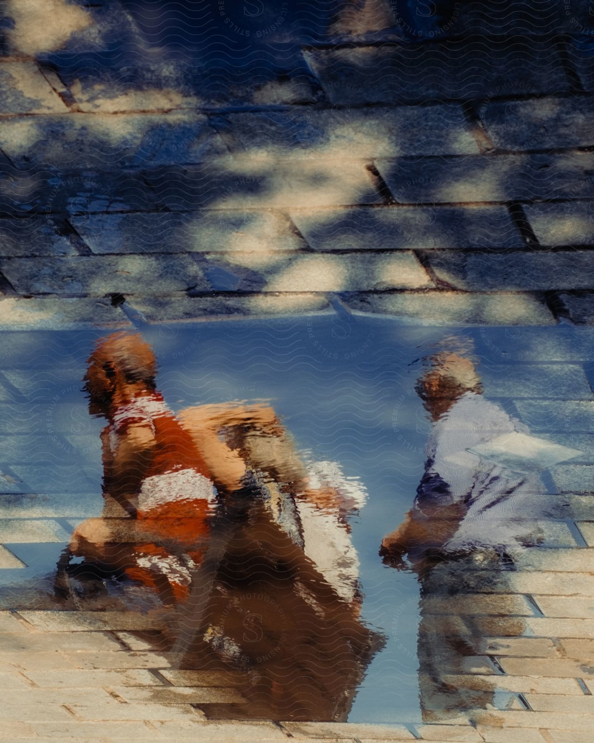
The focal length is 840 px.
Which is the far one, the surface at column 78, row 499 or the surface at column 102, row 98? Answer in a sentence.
I'd go with the surface at column 78, row 499.
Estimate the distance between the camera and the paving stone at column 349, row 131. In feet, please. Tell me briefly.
About 4.3 feet from the camera.
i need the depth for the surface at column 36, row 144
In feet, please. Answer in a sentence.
It's 4.4 feet away.
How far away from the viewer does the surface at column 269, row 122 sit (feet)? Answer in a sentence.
I'd estimate 4.3 feet.
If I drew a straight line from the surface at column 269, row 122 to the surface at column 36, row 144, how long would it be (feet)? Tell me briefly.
About 1.2 feet, straight-line.
